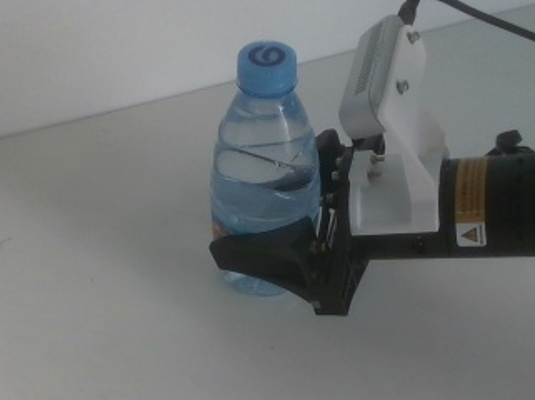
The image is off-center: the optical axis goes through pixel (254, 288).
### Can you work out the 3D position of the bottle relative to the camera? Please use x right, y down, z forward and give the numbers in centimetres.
(0.5, -6.0, 41.0)

